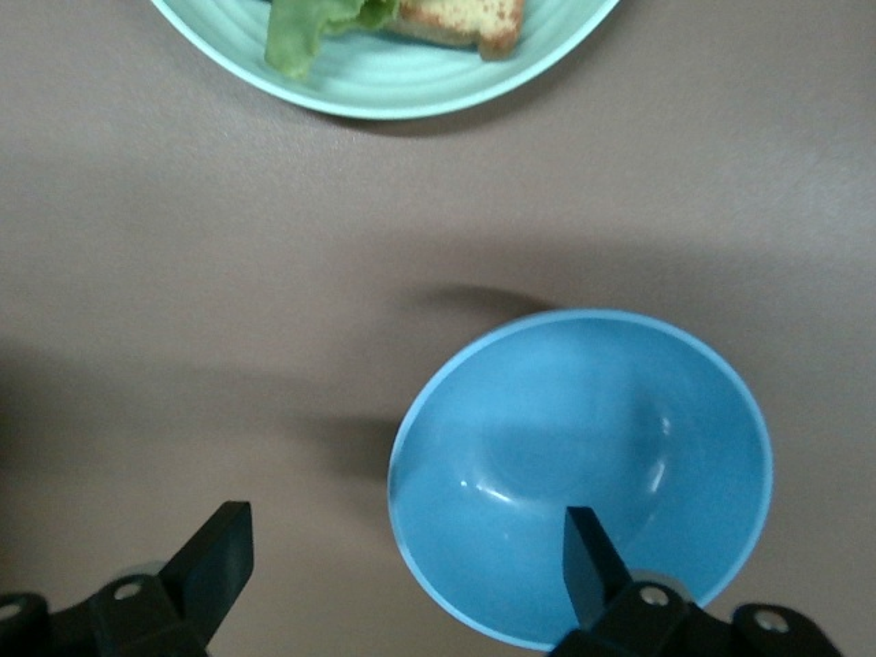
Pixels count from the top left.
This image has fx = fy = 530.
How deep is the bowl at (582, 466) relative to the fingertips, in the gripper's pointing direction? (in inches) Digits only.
3.0
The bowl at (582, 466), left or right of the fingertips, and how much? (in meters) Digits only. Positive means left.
-0.074
